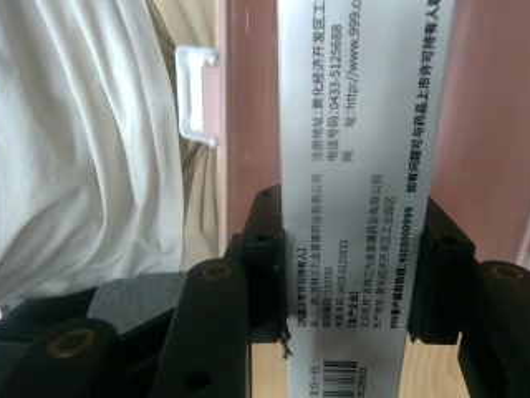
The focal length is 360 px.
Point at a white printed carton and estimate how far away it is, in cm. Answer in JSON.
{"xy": [360, 108], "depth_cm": 6.9}
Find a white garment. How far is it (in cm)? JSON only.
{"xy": [60, 150], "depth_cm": 27.3}
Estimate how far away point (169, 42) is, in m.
0.298
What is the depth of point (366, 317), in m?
0.088
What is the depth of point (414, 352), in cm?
37.7
